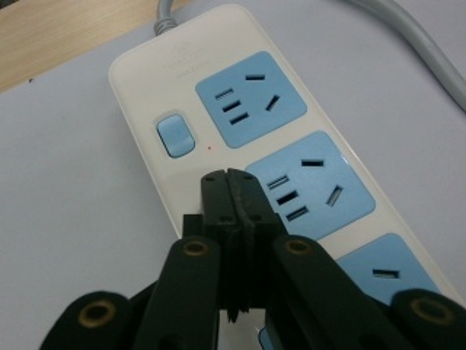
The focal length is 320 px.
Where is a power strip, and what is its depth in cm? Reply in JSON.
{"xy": [223, 113], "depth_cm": 12.5}
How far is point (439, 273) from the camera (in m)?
0.097
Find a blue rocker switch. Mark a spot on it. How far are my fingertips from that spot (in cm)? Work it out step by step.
Where the fingertips would meet: at (227, 196), depth ≈ 11.4 cm
Blue rocker switch: at (178, 140), depth ≈ 12.5 cm
Forward = object depth - fingertip depth = 12.5 - 11.4 = 1.1 cm
Right of the fingertips ≈ -1.8 cm
Down from the fingertips ≈ -2.1 cm
Straight-line distance = √(forward² + right² + down²) = √(1.1² + (-1.8)² + (-2.1)²) = 3.0 cm
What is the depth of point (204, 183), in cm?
9.5
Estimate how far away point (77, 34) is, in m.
0.221
